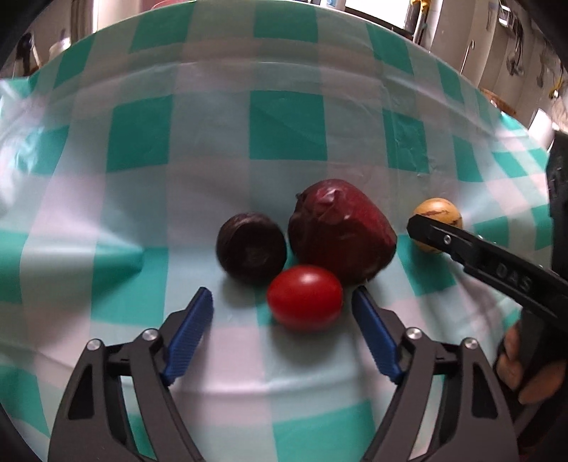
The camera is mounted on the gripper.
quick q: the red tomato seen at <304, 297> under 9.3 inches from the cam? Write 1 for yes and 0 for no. 1
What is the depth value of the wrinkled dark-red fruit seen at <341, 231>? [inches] I'd say 4.1 inches.
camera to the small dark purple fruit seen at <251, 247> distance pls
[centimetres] Looks like 11.4 centimetres.
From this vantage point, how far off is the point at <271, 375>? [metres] That's 0.097 metres.
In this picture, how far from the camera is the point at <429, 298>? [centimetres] The point at <429, 298> sits about 13.3 centimetres away.
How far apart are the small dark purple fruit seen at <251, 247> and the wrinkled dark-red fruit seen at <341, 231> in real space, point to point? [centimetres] Looks like 4.7 centimetres.
